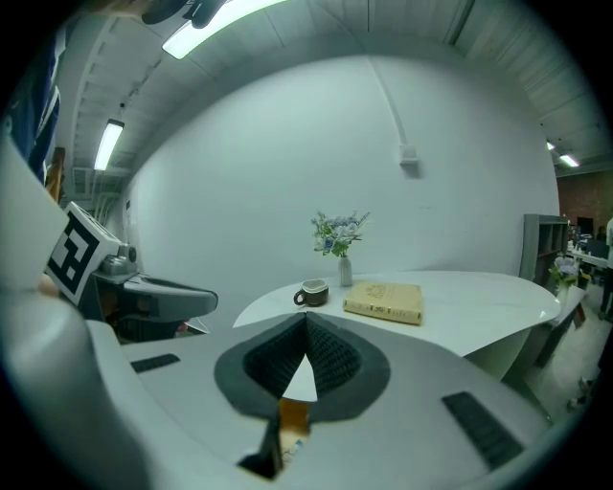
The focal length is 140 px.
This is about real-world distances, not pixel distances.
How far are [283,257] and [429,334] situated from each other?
72.2cm

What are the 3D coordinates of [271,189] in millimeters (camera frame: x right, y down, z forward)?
(-195, -304, 775)

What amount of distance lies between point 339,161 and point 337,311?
68.1 cm

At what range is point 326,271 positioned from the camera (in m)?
0.764

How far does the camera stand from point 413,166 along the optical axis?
1.895 ft

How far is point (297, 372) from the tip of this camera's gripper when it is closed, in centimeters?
23.1

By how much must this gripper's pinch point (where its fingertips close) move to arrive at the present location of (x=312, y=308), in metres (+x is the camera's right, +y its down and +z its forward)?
(0.029, 0.164, 0.352)

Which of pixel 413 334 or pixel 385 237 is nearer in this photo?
pixel 413 334

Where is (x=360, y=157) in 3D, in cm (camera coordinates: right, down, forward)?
(27.3, -43.4, 63.8)

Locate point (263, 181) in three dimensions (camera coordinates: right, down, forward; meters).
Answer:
(-0.244, -0.361, 0.779)

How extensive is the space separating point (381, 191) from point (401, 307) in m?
0.543

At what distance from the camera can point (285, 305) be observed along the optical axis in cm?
49.4

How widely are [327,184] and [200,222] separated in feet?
3.097

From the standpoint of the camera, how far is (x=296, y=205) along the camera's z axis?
0.753 metres

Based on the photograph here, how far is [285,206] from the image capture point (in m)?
0.768

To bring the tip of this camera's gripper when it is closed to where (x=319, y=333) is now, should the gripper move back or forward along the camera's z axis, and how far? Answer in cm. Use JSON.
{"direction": "back", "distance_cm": 2.0}

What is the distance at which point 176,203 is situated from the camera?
1.001 m

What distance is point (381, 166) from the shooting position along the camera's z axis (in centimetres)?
62.0

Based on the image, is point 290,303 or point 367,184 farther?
point 367,184

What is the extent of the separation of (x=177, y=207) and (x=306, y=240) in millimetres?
1194

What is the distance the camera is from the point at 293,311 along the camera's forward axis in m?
0.452

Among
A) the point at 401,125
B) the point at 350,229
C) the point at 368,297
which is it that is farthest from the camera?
the point at 401,125

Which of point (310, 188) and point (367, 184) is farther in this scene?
point (310, 188)

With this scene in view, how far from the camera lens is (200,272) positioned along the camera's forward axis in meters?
1.014

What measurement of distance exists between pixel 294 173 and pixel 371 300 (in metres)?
0.692

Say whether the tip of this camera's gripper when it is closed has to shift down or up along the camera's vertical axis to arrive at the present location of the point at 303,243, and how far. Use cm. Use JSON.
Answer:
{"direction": "up", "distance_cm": 5.5}

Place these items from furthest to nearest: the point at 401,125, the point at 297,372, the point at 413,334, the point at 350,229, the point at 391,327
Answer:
the point at 401,125, the point at 350,229, the point at 391,327, the point at 413,334, the point at 297,372
